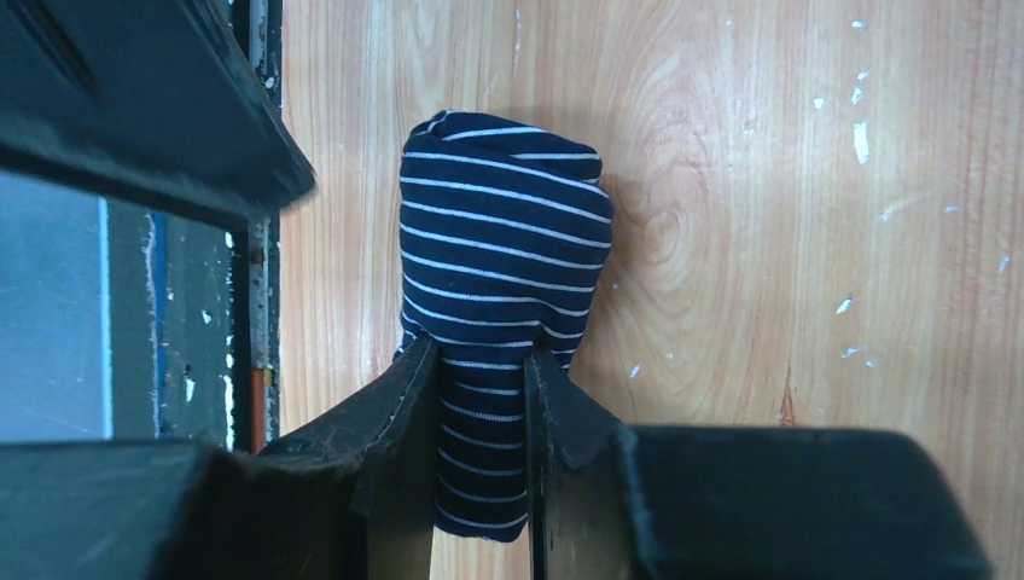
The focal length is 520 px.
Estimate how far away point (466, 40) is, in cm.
17.3
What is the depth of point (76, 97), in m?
0.079
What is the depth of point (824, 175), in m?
0.123
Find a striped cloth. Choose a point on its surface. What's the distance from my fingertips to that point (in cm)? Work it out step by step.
Where the fingertips would meet: pixel (485, 350), depth: about 14.9 cm
Striped cloth: pixel (506, 206), depth: about 12.2 cm
Ahead = object depth - fingertip depth = 12.2 - 14.9 = -2.7 cm
Right of the fingertips: about 0.6 cm
Down from the fingertips: about -3.7 cm
Distance = sqrt(ahead^2 + right^2 + down^2) = sqrt((-2.7)^2 + 0.6^2 + (-3.7)^2) = 4.6 cm
